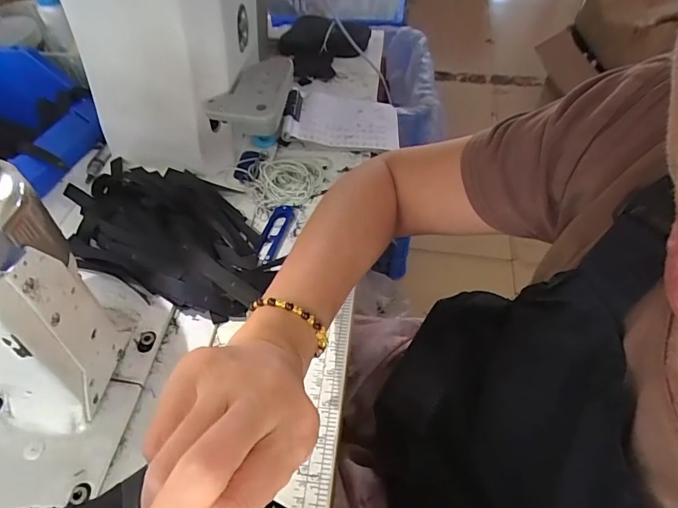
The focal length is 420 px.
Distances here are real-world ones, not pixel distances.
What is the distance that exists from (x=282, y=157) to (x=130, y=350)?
10.82 inches

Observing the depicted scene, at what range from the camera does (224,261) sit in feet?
1.301

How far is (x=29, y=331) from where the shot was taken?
22.6 centimetres

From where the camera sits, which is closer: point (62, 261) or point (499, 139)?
point (62, 261)

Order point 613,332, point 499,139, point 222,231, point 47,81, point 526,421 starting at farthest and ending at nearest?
point 47,81 > point 222,231 > point 499,139 > point 526,421 > point 613,332

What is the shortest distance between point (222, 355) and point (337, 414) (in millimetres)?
169

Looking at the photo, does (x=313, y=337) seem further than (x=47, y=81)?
No

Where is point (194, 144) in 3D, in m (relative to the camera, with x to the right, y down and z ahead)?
(-0.156, -0.118, 0.451)

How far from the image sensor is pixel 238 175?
1.582ft

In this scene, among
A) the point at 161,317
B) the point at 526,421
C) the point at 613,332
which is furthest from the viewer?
the point at 161,317

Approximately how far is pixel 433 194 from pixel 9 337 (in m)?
0.285

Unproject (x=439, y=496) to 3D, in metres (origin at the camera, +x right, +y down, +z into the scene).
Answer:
(0.088, 0.213, 0.367)

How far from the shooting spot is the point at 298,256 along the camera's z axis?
0.962ft

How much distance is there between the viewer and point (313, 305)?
0.867 feet

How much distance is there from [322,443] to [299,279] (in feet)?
0.420

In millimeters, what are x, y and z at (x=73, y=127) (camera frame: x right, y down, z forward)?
(-310, -148, 488)

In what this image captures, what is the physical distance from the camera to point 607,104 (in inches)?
8.93

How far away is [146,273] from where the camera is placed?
36.7 cm

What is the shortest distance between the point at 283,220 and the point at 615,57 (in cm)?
138.8

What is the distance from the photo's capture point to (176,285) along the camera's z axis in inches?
14.04

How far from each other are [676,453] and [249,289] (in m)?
0.301

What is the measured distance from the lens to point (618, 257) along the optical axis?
0.664 ft

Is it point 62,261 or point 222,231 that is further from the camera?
point 222,231
